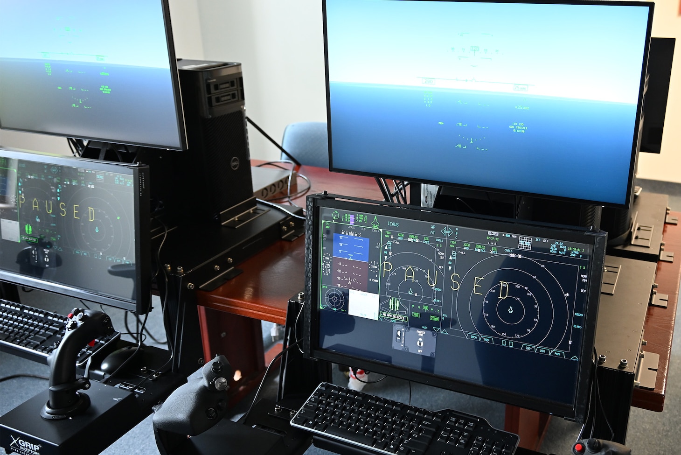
How wide is the black joystick grip @ (x=66, y=364) where the fingers would close on it, in feet?
Approx. 0.3 feet
Which is nearer in depth, the desktop computer tower @ (x=214, y=142) or the computer monitor @ (x=454, y=301)?
The computer monitor
What's larger, the black joystick grip @ (x=66, y=364) or the computer monitor @ (x=454, y=301)?
The computer monitor
